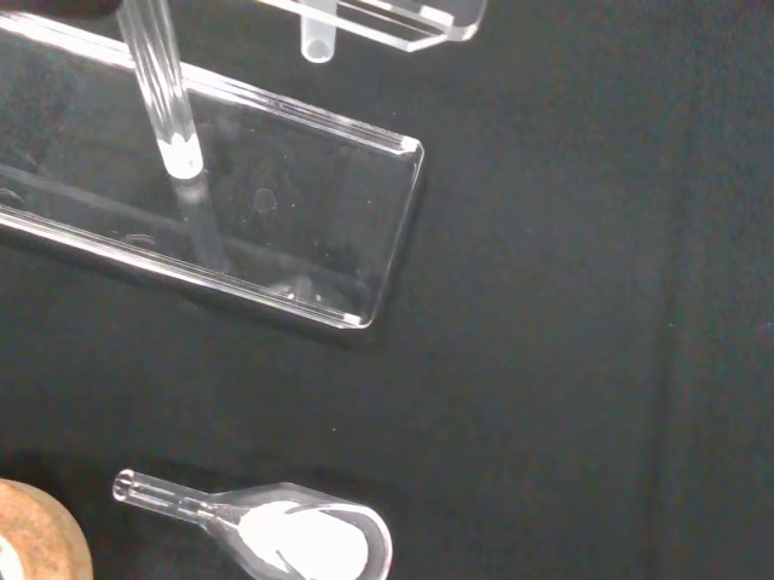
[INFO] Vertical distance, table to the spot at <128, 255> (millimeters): 0
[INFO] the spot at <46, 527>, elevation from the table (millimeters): 27
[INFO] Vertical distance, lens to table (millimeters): 302
